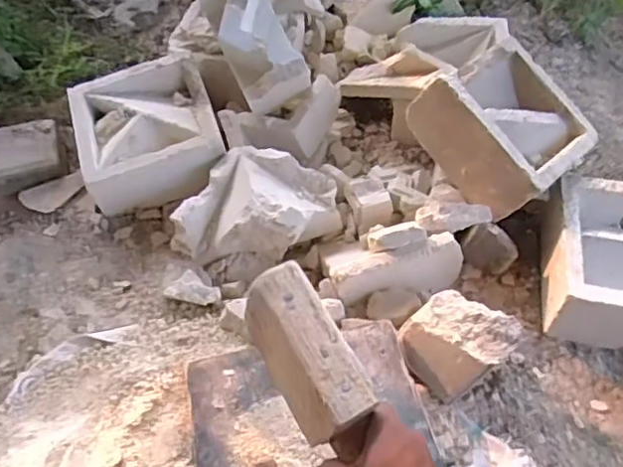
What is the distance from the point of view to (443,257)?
2.642 ft

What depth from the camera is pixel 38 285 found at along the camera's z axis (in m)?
0.860

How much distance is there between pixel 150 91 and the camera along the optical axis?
3.199 ft

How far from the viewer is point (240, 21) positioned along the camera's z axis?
3.005ft

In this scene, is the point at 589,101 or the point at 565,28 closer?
the point at 589,101

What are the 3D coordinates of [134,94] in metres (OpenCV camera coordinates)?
(-0.276, -0.216, 0.970)

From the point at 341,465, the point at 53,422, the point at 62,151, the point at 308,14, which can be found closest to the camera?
the point at 341,465

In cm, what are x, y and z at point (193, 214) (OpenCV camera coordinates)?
(-16.0, -2.6, 84.1)

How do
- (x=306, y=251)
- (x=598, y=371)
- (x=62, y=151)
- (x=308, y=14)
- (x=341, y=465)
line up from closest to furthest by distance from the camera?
(x=341, y=465), (x=598, y=371), (x=306, y=251), (x=62, y=151), (x=308, y=14)

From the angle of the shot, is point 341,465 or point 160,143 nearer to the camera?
point 341,465

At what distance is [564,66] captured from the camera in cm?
111.2

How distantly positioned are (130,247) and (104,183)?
0.100m

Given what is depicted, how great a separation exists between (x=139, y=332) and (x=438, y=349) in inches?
14.63

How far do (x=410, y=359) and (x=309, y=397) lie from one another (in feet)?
0.859

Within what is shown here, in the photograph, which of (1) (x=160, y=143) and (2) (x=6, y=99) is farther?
(2) (x=6, y=99)

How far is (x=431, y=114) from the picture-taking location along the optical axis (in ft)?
2.726

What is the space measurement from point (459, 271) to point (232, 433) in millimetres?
374

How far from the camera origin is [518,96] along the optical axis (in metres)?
0.920

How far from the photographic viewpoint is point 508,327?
2.338 ft

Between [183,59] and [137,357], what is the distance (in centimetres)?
48.4

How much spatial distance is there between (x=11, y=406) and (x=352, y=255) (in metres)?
0.456

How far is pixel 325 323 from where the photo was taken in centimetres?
52.4

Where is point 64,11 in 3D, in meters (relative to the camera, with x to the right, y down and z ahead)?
(-0.493, -0.442, 1.235)
